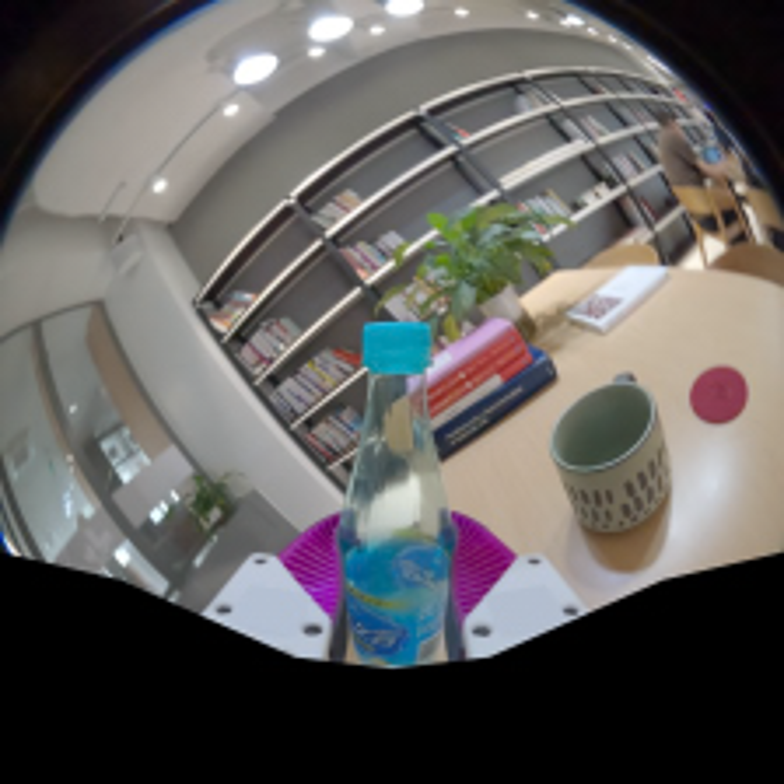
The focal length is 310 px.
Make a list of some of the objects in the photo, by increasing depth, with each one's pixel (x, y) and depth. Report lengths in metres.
1. ceramic mug: [610, 453]; 0.225 m
2. white booklet: [628, 288]; 0.438 m
3. red book: [516, 362]; 0.455 m
4. red book: [495, 355]; 0.458 m
5. red book: [477, 372]; 0.468 m
6. red book: [474, 393]; 0.474 m
7. dark blue book: [449, 439]; 0.486 m
8. green potted plant: [477, 257]; 0.545 m
9. wooden chair: [617, 257]; 0.745 m
10. green potted plant: [208, 502]; 1.938 m

